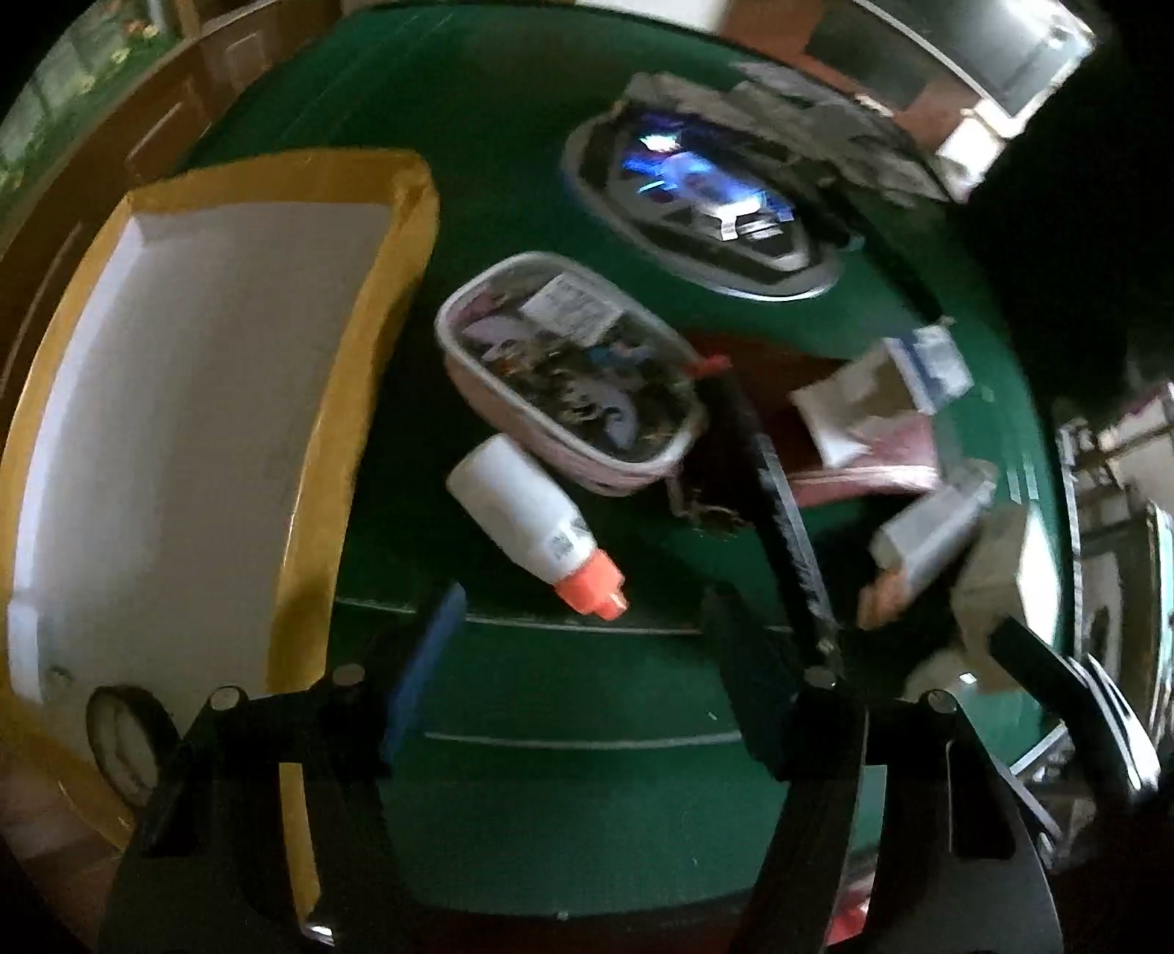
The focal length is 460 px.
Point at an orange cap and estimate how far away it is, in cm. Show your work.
Pixel: (593, 583)
Edge pixels: (575, 610), (619, 572)
Span in pixels = √((619 − 575)² + (610 − 572)²) = 58 px
Actual span ≈ 1.9 cm
Depth = focal length × actual span ÷ span in pixels = 460 × 1.9 ÷ 58 = 15.1 cm
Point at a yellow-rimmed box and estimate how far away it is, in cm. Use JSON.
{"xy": [352, 381], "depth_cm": 13.6}
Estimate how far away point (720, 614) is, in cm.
10.4
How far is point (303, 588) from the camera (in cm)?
11.6
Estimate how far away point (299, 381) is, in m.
0.16
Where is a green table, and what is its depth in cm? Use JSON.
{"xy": [587, 792], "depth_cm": 14.3}
